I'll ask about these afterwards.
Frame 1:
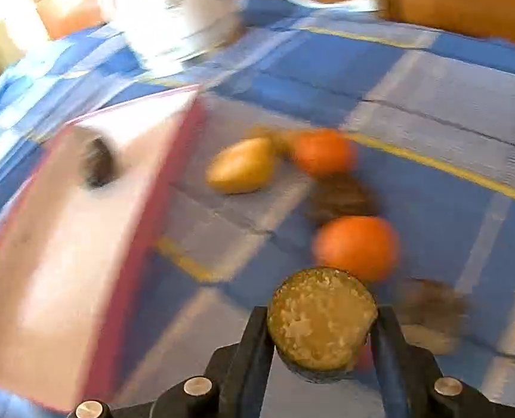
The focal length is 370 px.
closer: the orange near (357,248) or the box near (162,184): The orange
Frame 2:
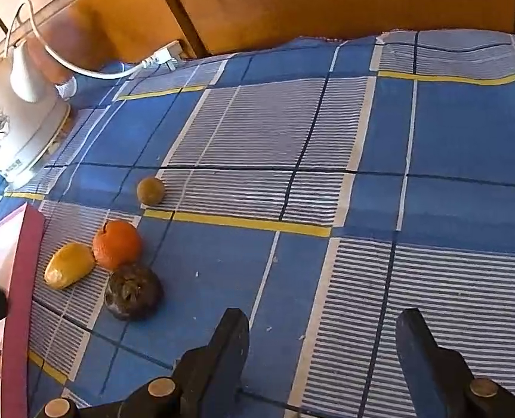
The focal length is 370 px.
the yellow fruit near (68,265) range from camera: 27.4 cm
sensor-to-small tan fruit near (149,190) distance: 29.3 cm
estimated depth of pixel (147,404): 7.2 cm
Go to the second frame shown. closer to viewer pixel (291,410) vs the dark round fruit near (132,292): Pixel (291,410)
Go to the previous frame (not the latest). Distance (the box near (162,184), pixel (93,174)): 8.5 cm
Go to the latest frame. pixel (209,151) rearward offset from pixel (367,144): 6.2 cm
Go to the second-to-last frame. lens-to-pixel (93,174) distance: 31.4 cm
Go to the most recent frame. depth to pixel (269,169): 27.5 cm
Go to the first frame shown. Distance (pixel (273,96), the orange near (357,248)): 20.7 cm
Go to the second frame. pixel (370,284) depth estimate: 19.7 cm
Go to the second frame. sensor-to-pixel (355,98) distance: 28.3 cm
